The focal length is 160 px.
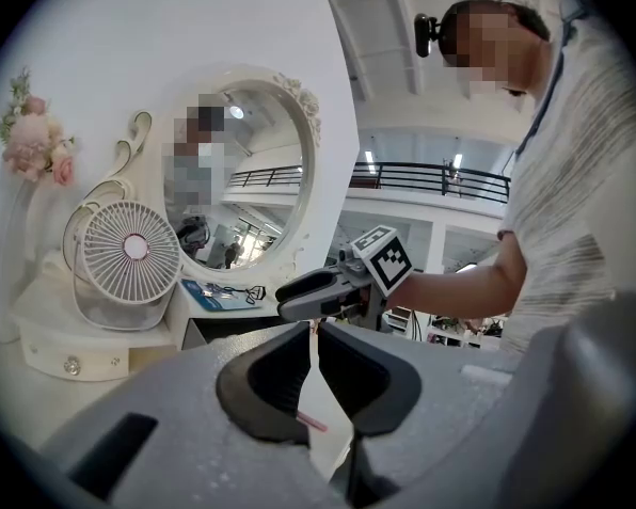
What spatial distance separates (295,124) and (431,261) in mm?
2490

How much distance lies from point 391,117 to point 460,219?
2810 millimetres

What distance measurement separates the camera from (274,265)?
1.771 feet

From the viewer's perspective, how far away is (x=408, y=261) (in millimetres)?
203

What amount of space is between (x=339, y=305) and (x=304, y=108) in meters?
0.622

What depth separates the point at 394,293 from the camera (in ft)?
0.786

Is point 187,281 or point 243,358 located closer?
point 243,358

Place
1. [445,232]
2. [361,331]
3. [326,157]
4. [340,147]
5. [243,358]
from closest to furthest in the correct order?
[243,358] → [361,331] → [326,157] → [340,147] → [445,232]

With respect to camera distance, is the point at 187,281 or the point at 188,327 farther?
the point at 187,281

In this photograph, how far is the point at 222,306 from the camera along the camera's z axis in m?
0.249

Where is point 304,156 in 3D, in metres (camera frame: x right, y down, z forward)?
(-0.053, -0.392, 0.576)

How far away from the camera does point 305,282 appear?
10.25 inches

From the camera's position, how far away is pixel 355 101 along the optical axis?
11.014ft

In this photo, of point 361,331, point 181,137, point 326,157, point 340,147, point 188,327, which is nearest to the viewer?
point 361,331

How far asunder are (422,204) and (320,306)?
116.93 inches

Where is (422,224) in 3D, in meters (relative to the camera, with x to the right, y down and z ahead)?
(1.820, -0.504, 2.505)

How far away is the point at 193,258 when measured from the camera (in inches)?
12.70

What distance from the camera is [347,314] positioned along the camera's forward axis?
223 millimetres

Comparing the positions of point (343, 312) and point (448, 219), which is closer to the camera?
point (343, 312)

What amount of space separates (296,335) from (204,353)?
0.049m

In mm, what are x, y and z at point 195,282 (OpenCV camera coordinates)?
(-252, 61, 285)

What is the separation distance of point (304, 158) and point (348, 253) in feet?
1.698

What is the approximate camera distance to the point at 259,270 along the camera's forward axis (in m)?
0.491
